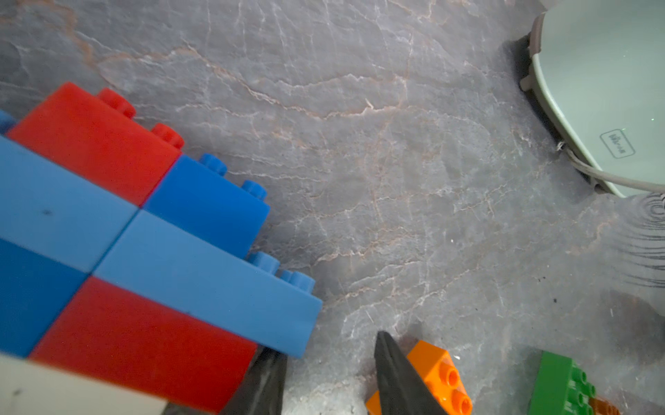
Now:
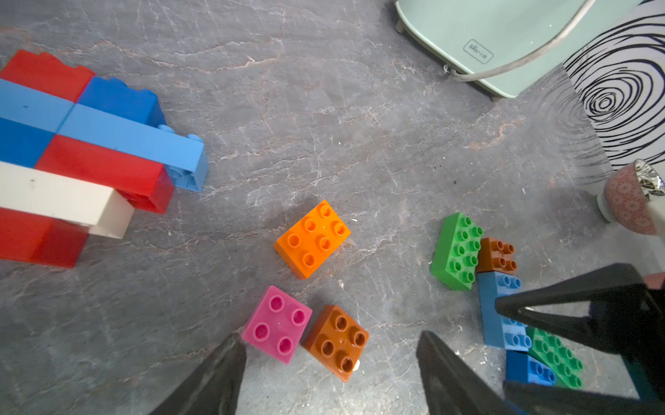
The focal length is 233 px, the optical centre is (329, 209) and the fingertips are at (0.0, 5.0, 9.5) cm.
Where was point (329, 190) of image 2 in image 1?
[435, 312]
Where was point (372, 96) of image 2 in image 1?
[489, 175]
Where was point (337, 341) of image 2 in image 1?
out of view
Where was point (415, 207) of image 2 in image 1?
[517, 337]
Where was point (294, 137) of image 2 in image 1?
[405, 229]
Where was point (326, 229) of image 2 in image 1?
[446, 402]
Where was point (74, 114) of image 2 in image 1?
[132, 234]
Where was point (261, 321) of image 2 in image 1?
out of view
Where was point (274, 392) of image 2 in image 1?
out of view
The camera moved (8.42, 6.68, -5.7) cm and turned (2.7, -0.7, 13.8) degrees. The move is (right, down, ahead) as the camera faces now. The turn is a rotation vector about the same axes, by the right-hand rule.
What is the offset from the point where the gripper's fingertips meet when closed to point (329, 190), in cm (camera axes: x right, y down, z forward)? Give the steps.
Same point in image 1: (435, 312)
Lens distortion: small
With the camera's turn undone = (435, 312) rotated by (-2.7, 0.7, -13.8) degrees = (464, 296)
Shift in x = 464 - 329 = 135 px
Pixels from centre = 464 - 329 = 135 px
Depth = (focal length · move right - pixels from centre · move ahead) / shift = (233 · 8.42 - 135 · (-5.7)) / 135 = (1961.86 - (-769.5)) / 135 = 2731.36 / 135 = 20.2 cm
Right of the camera = (x - centre x) · depth / focal length = (329 - 329) · 20.2 / 233 = 0.0 cm
Down from the camera = (y - centre y) · depth / focal length = (190 - 209) · 20.2 / 233 = -1.6 cm
Offset = (right, down, depth) - fingertips = (0.0, -1.6, 20.2) - (0.0, 5.0, 9.5) = (0.0, -6.6, 10.7) cm
Would the fingertips close on that exact spot? no
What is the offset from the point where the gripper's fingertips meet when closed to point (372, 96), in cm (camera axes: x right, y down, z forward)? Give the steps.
Same point in image 1: (489, 175)
Lens distortion: small
With the camera's turn undone = (489, 175) rotated by (-2.7, 0.7, -13.8) degrees = (480, 148)
Shift in x = 480 - 372 = 108 px
Pixels from centre = 480 - 329 = 151 px
Depth = (focal length · move right - pixels from centre · move ahead) / shift = (233 · 8.42 - 151 · (-5.7)) / 108 = (1961.86 - (-860.7)) / 108 = 2822.56 / 108 = 26.1 cm
Right of the camera ≈ 4.8 cm
Down from the camera ≈ -12.0 cm
Offset = (right, down, depth) - fingertips = (4.8, -12.0, 26.1) - (0.0, 5.0, 9.5) = (4.8, -17.0, 16.6) cm
Would the fingertips close on that exact spot? no
